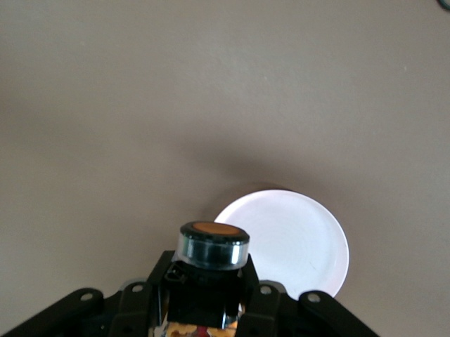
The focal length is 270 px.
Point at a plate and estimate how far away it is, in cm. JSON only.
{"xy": [299, 247], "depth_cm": 36.3}
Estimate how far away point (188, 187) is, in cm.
37.2
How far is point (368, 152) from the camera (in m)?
0.336
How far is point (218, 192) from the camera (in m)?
0.368
